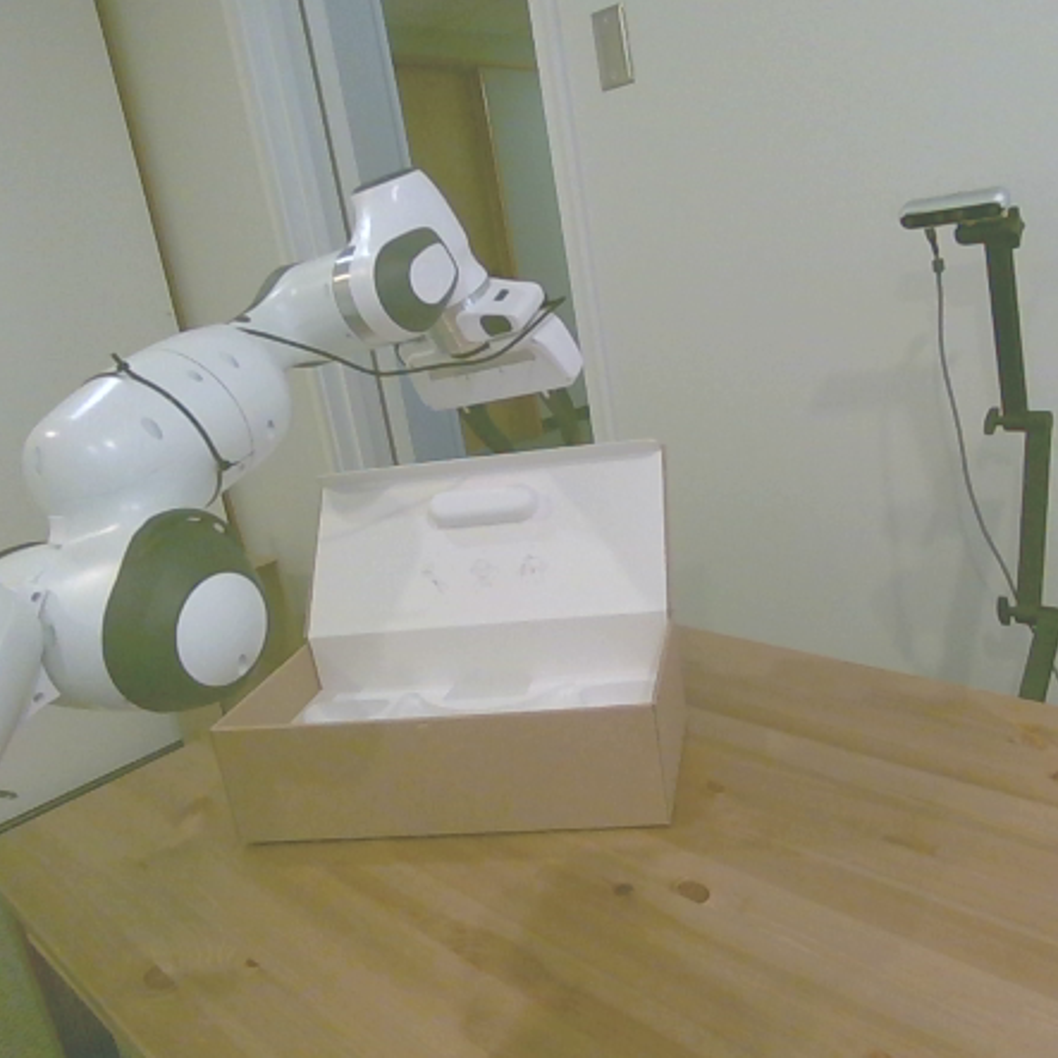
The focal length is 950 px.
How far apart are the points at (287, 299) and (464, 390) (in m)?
0.218
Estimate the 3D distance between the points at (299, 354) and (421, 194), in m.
0.186
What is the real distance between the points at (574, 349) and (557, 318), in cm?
3.6
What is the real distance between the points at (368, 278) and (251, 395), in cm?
20.7
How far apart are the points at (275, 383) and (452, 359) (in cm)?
33.3
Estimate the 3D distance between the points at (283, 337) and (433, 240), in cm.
16.2
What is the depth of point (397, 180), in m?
0.866
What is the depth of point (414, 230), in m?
0.864
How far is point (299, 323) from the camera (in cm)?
85.8
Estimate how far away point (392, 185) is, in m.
0.863
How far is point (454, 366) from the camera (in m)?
1.005
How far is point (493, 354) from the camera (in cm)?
97.9
